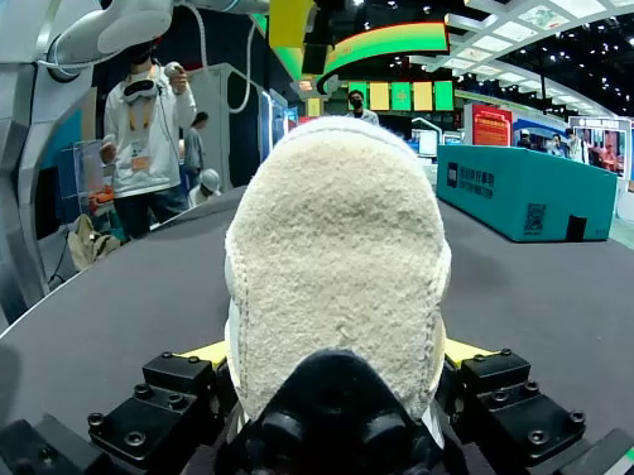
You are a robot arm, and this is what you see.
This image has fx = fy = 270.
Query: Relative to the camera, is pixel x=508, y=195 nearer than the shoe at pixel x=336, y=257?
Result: No.
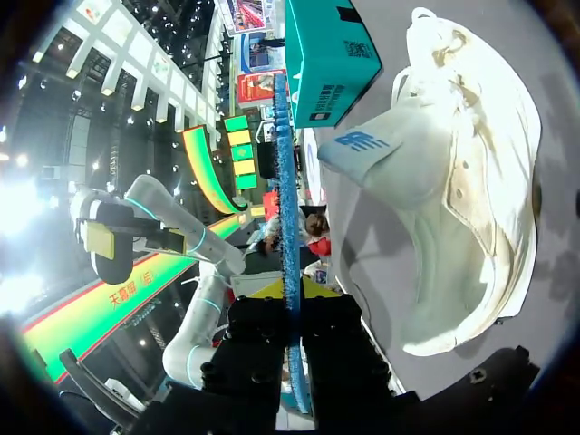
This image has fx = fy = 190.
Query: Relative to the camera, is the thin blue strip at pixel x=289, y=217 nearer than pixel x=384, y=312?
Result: Yes.
